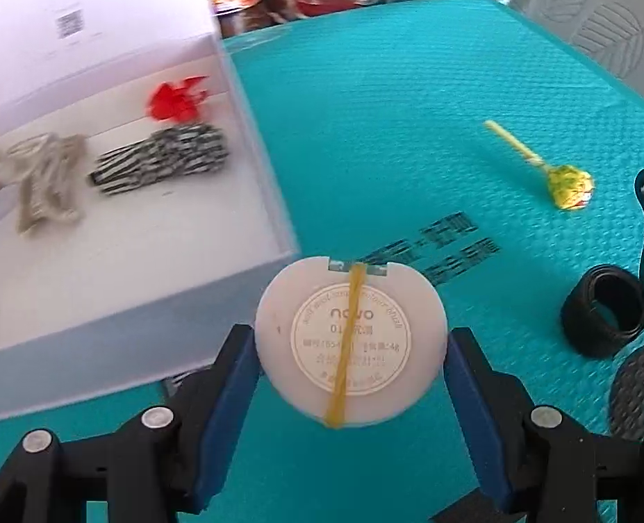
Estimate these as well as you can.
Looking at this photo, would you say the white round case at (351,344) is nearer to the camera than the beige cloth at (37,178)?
Yes.
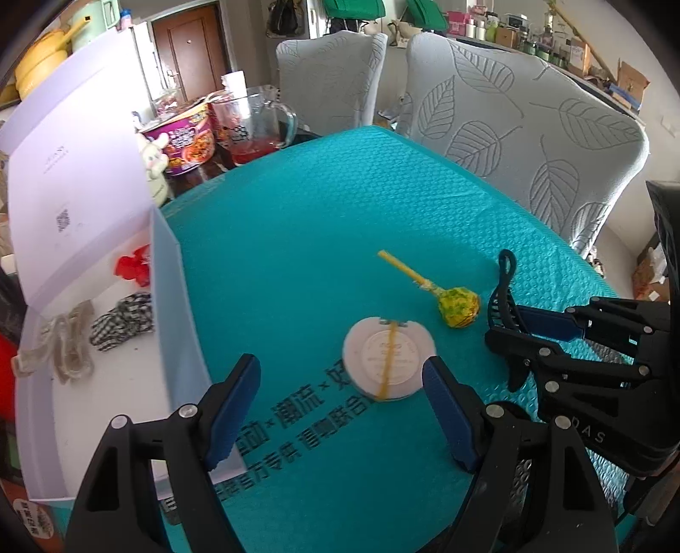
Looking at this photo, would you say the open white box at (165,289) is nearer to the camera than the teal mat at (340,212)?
Yes.
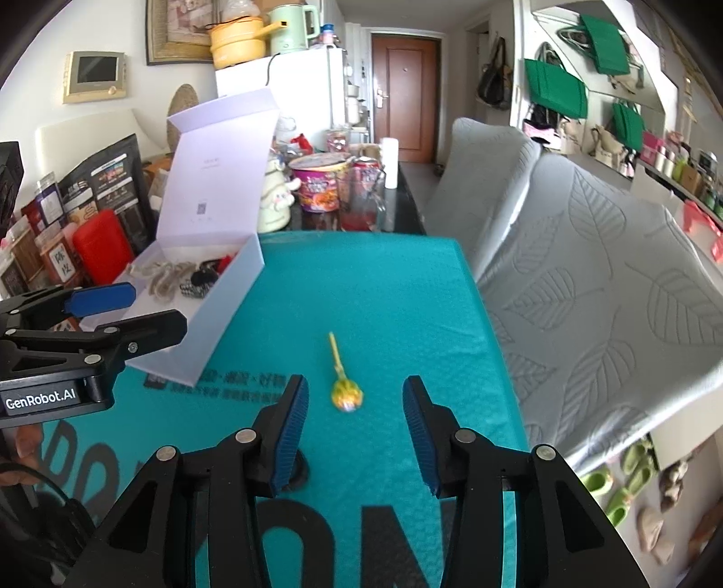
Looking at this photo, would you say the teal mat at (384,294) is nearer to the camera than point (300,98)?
Yes.
